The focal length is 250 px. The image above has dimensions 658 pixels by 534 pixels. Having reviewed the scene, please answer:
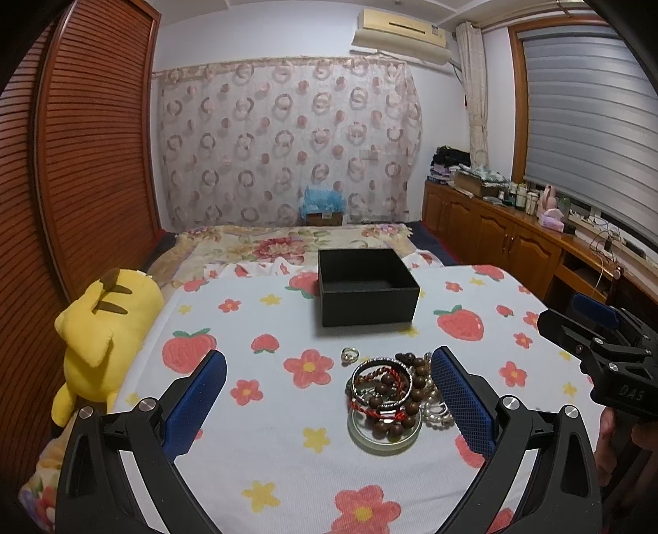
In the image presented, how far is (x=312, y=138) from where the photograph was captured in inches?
73.97

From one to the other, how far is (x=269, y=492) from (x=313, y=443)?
6.2 centimetres

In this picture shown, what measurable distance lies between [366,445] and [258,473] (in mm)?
99

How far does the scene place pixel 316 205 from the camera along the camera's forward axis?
207.6cm

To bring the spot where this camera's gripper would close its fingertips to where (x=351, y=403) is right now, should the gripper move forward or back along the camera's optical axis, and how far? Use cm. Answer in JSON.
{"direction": "forward", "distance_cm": 10.1}

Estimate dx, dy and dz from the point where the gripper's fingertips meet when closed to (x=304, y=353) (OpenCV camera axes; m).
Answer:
(-0.029, 0.053, 0.163)

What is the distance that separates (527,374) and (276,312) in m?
0.37

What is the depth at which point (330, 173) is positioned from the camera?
6.770ft

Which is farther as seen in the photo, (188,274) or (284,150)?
(284,150)

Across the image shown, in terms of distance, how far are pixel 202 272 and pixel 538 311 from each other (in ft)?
3.62

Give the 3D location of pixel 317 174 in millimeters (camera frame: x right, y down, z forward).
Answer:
(-100, -909, 2048)

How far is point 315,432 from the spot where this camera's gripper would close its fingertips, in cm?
13.1

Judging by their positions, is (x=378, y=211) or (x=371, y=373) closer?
(x=371, y=373)

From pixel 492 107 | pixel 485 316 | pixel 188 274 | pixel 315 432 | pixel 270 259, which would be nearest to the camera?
pixel 315 432

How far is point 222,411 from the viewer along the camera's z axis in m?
0.22

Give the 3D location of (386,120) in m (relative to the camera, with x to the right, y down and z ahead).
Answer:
(0.502, -1.385, 1.837)

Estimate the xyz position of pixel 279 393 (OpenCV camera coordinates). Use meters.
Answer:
(-0.052, 0.119, 0.242)

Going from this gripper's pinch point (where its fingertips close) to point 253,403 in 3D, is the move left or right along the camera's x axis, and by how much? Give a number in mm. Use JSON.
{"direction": "left", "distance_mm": 76}

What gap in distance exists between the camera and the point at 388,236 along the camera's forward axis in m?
1.43

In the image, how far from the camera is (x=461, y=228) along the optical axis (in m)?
1.76

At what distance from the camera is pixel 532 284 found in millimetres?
1098

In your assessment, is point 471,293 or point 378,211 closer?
point 471,293

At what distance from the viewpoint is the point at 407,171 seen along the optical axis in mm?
2079

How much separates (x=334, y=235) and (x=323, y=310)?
3.678 ft

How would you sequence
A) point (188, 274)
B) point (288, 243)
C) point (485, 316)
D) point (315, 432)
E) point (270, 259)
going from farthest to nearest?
point (288, 243)
point (270, 259)
point (188, 274)
point (485, 316)
point (315, 432)

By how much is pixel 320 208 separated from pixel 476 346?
74.59 inches

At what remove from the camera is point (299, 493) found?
0.490ft
